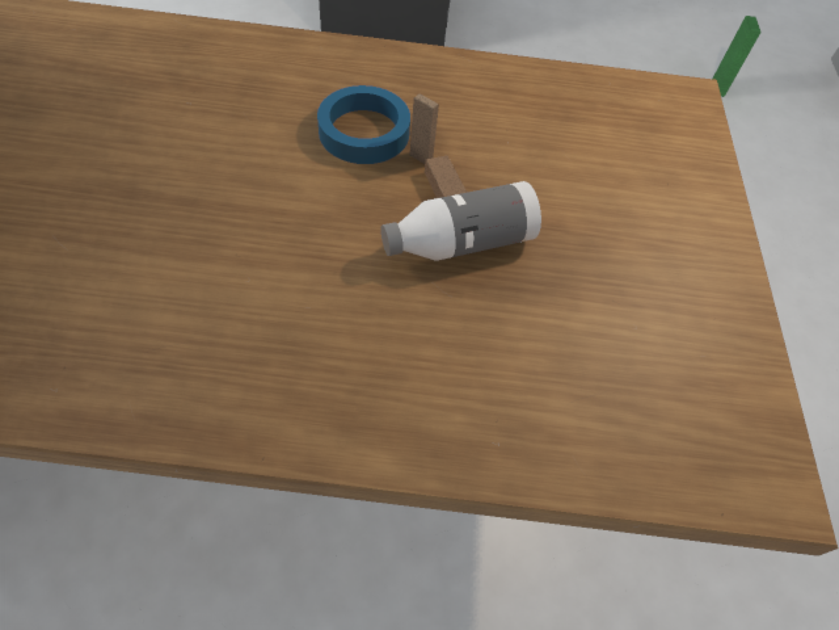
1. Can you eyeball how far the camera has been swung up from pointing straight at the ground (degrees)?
about 33°
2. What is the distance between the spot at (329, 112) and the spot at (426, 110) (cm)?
about 12.3 centimeters
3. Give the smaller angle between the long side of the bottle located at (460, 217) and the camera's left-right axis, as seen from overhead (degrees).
about 18°
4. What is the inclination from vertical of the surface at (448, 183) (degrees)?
about 90°
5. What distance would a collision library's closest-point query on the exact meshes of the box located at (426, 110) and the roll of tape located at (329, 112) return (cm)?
about 1.1 centimeters
